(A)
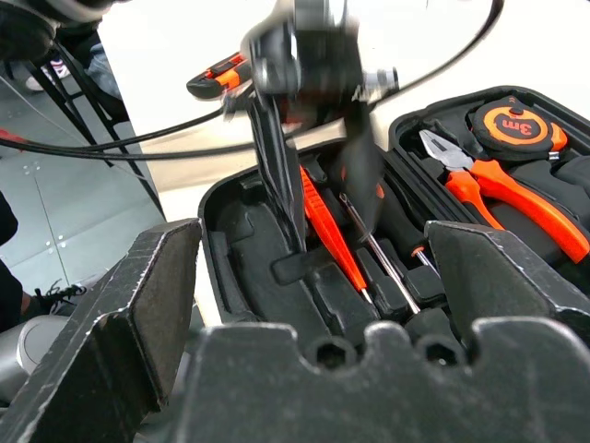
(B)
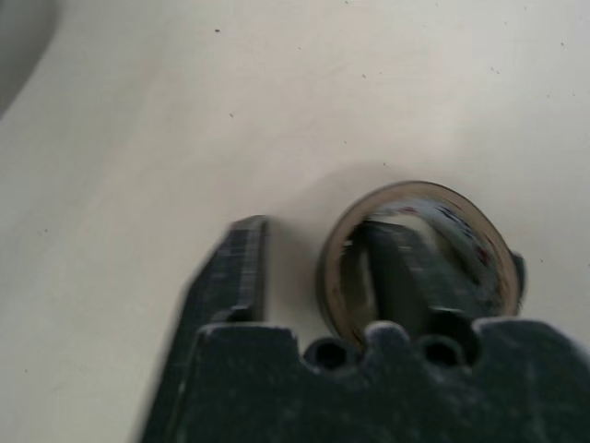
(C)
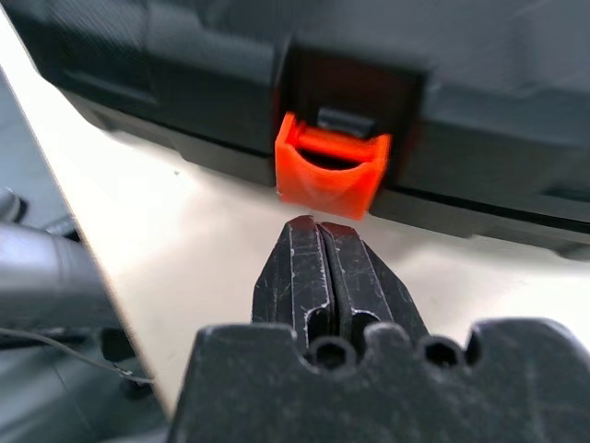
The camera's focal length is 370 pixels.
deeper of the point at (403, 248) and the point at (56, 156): The point at (56, 156)
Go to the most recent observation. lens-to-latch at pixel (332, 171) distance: 8cm
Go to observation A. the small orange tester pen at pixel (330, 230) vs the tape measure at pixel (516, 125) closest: The small orange tester pen
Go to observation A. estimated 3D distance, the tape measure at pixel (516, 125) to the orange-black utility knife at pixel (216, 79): 27cm
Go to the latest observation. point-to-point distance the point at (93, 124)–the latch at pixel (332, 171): 11cm
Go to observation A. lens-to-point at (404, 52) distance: 43cm
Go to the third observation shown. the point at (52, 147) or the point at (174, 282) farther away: The point at (52, 147)
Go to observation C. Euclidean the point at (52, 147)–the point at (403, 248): 15cm
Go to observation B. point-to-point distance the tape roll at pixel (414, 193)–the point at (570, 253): 5cm
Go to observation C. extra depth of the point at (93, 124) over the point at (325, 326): 8cm
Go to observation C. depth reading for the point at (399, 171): 9cm
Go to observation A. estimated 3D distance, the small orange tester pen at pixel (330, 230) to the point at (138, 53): 42cm
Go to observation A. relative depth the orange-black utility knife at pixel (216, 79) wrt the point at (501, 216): 13cm
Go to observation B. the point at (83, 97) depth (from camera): 12cm
